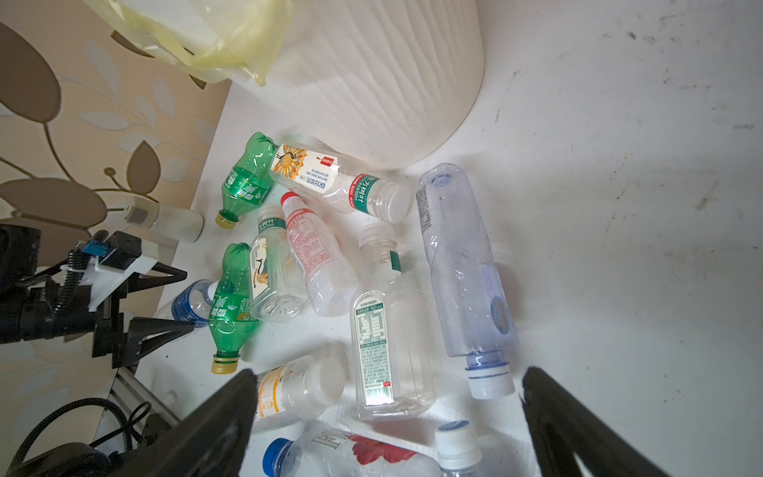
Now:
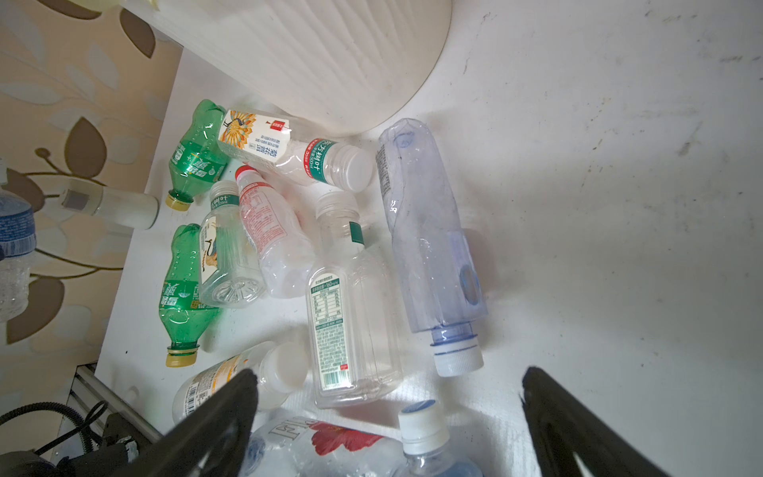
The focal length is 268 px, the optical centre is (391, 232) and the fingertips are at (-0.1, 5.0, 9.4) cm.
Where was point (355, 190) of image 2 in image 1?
[394, 222]
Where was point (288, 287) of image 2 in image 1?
[332, 307]
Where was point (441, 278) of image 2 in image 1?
[475, 307]
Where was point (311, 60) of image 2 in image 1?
[367, 114]
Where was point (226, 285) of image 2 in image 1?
[273, 301]
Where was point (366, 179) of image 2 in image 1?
[404, 211]
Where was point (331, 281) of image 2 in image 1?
[375, 304]
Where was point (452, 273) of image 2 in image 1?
[483, 303]
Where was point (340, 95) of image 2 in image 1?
[385, 139]
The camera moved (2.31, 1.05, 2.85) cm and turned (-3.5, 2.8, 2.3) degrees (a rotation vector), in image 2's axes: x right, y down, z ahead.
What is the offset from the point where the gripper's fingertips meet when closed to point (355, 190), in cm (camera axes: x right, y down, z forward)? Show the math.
Same point in image 1: (394, 222)
Lens distortion: small
Without the rotation = (394, 222) rotated by (3.5, -2.8, -2.3) degrees = (380, 206)
Parallax in x = 380 - 355 = 25 px
Pixels from centre = 380 - 391 = -11 px
Depth = (focal length × move right - pixels from centre × move ahead) / parallax = (268 × 2.31 - (-11) × 2.85) / 25 = (619.08 - (-31.35)) / 25 = 650.43 / 25 = 26.0 cm
Right of the camera ≈ -3.4 cm
Down from the camera ≈ -3.7 cm
From the fingertips = (right, down, depth) - fingertips = (-3.4, -3.7, 26.0) - (-0.1, 5.0, 9.4) = (-3.3, -8.7, 16.6) cm
Would closing now pinch that exact spot? no
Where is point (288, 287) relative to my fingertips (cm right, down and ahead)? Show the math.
Same point in image 1: (332, 307)
Lens distortion: small
Without the rotation = (332, 307) rotated by (3.5, -2.8, -2.3) degrees = (322, 293)
Parallax in x = 322 - 288 = 34 px
Pixels from centre = 322 - 391 = -69 px
Depth = (focal length × move right - pixels from centre × move ahead) / parallax = (268 × 2.31 - (-69) × 2.85) / 34 = (619.08 - (-196.65)) / 34 = 815.73 / 34 = 24.0 cm
Right of the camera ≈ -9.2 cm
Down from the camera ≈ 4.7 cm
From the fingertips = (right, down, depth) - fingertips = (-9.2, 4.7, 24.0) - (-0.1, 5.0, 9.4) = (-9.1, -0.3, 14.6) cm
Would closing now pinch that exact spot? no
